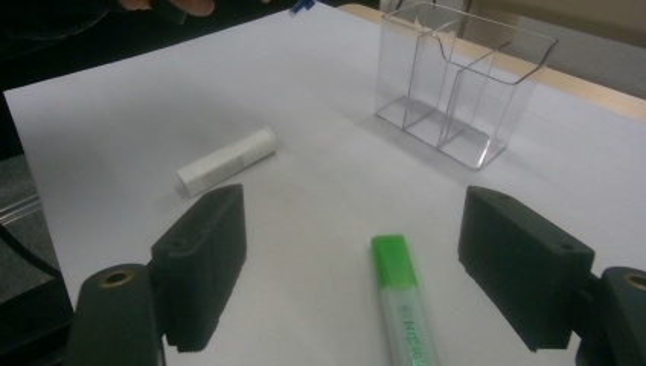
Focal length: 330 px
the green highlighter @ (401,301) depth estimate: 0.199 meters
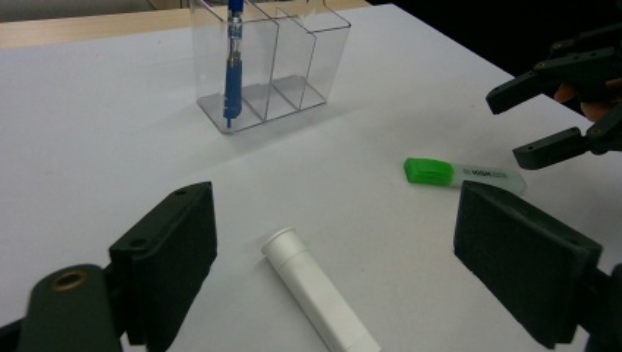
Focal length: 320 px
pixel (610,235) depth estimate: 0.301 meters
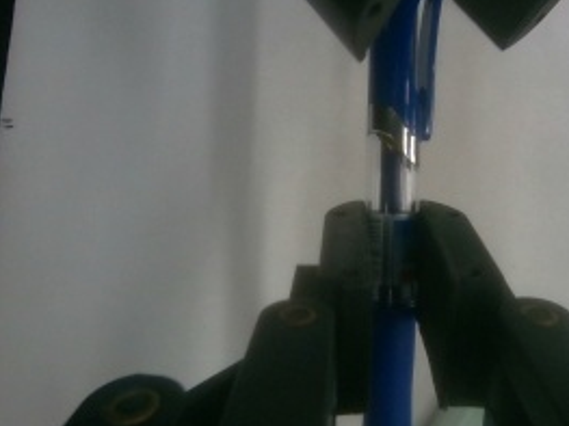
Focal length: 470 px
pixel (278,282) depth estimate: 0.162 meters
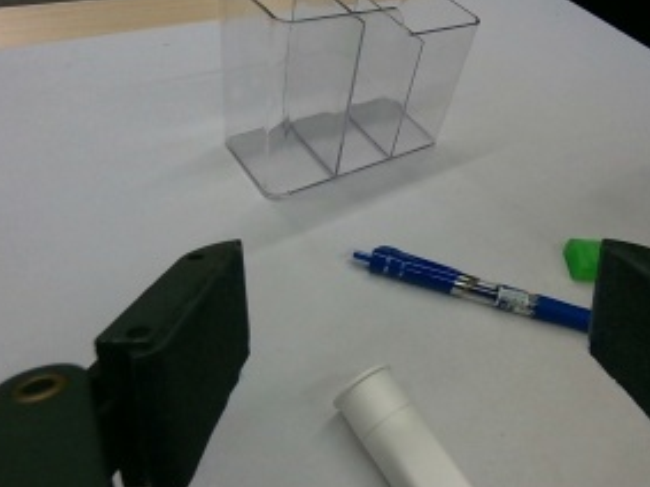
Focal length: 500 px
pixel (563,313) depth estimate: 0.234 meters
